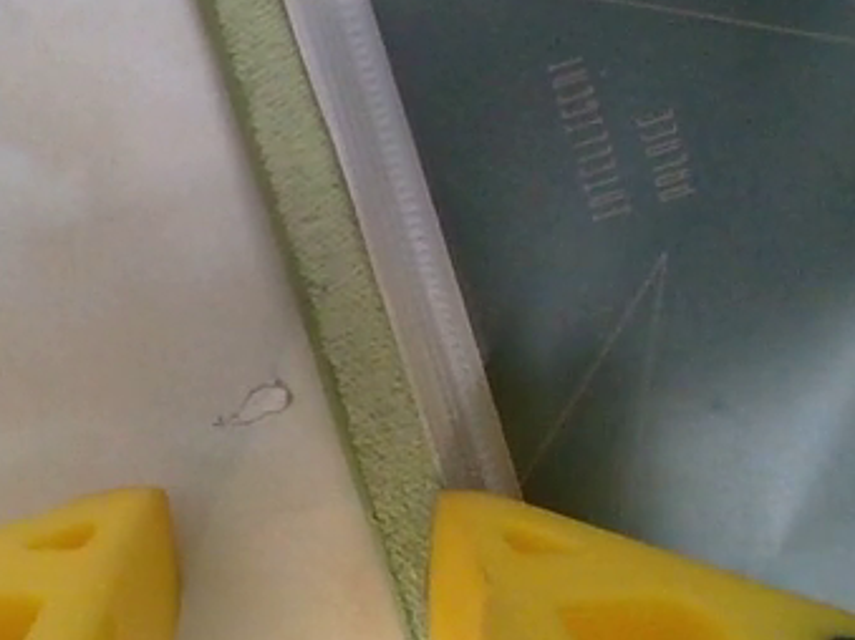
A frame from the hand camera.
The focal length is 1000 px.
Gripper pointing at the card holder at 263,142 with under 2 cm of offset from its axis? no
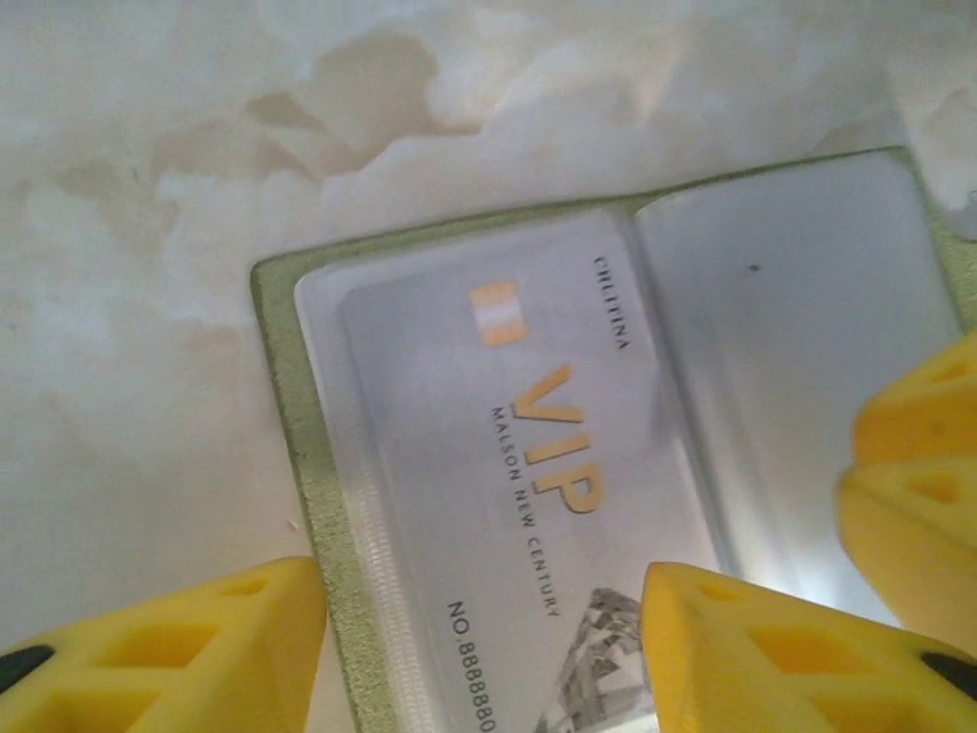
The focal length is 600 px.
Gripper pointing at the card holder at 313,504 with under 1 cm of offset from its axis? no
